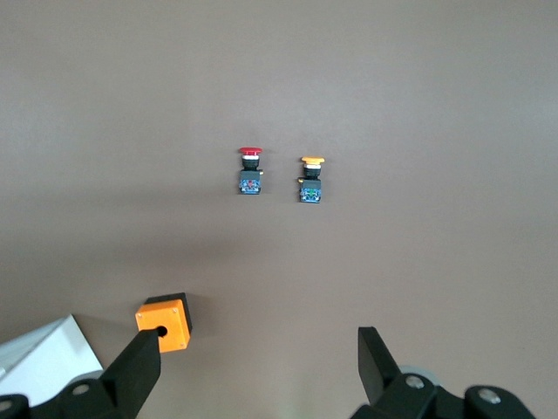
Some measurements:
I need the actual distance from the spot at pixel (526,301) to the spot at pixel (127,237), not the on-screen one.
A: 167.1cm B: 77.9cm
B: 77.9cm
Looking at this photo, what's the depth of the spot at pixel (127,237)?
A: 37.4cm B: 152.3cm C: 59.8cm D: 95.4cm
C: 59.8cm
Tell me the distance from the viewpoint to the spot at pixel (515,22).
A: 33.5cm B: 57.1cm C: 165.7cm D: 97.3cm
B: 57.1cm
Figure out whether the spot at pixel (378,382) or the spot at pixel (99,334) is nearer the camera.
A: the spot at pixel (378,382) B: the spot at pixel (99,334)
A: the spot at pixel (378,382)
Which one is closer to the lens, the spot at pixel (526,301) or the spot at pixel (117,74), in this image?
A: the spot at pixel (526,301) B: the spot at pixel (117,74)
B: the spot at pixel (117,74)
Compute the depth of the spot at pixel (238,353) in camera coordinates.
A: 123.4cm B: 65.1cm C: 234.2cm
B: 65.1cm
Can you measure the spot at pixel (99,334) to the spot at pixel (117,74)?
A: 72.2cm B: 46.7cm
B: 46.7cm
